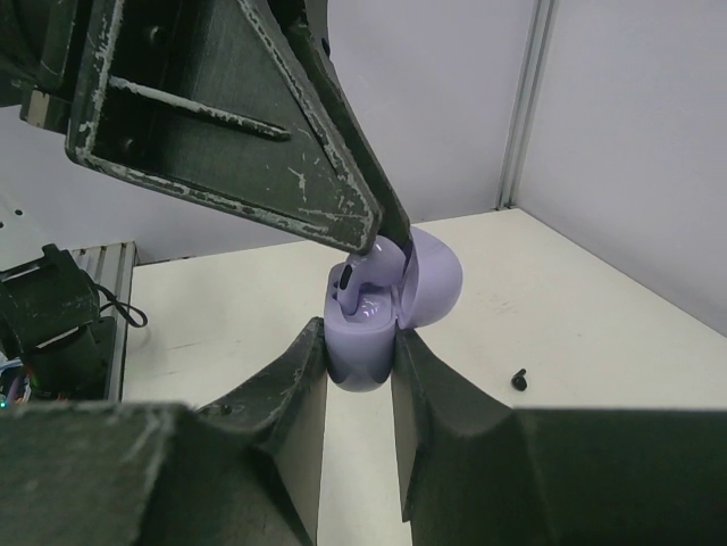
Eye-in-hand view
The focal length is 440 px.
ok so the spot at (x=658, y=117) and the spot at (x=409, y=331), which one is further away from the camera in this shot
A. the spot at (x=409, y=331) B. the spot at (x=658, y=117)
B
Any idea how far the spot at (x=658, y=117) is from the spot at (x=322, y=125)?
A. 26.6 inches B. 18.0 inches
A
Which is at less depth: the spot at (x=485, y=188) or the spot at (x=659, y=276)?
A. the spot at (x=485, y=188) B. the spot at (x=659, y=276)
B
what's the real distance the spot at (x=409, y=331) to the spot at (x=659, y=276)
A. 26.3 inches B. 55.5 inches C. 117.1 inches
A
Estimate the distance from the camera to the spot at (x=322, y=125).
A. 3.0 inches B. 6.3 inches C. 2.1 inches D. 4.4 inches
D
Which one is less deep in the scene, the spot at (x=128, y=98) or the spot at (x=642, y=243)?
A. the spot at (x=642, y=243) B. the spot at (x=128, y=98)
B
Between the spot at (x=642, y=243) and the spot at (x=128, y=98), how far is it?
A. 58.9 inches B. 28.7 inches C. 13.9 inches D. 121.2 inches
B
